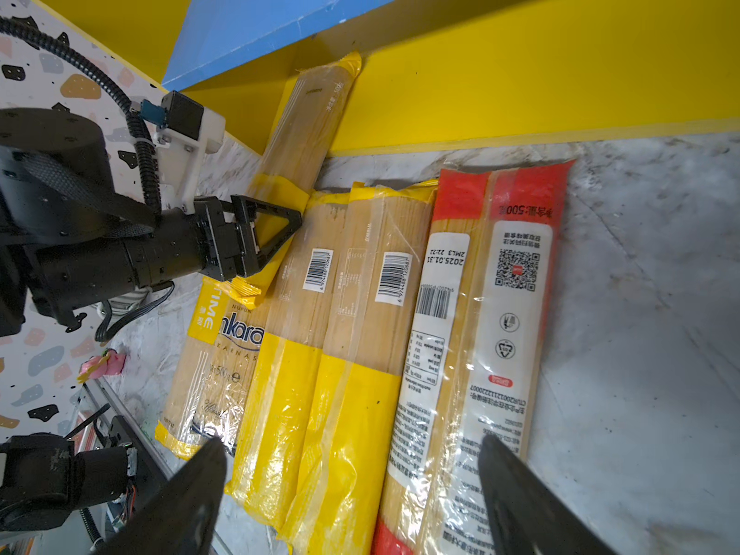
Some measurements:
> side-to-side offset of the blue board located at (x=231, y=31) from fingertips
About 0.092m to the left, I think.
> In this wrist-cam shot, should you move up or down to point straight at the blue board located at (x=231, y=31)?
Up, as the camera sees it.
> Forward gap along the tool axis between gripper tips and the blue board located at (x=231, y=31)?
About 0.240m, forward only.
